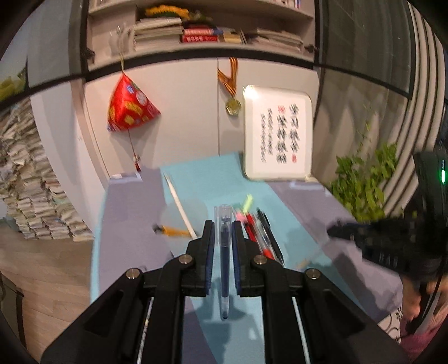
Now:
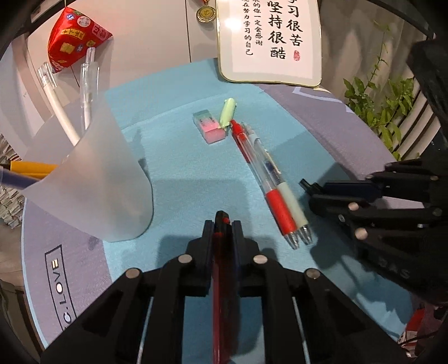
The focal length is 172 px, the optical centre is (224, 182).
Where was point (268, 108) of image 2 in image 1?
[271, 201]
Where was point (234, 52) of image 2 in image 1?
[253, 159]
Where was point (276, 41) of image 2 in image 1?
[281, 149]
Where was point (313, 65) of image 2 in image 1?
[305, 163]
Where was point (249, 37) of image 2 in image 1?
[263, 147]
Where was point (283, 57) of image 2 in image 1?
[285, 161]
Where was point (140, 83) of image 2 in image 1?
[188, 168]
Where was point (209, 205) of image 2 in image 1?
hidden
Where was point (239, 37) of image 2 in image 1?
[258, 148]
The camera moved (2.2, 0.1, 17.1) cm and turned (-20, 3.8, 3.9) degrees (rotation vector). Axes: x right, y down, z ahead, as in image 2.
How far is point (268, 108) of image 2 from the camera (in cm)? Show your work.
Same point in image 1: (271, 201)
Lens distortion: too large to triangulate
Depth by eye ≈ 21.0 cm
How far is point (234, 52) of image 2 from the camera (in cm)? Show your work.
Same point in image 1: (253, 159)
Lens distortion: too large to triangulate
Depth by eye ≈ 21.5 cm
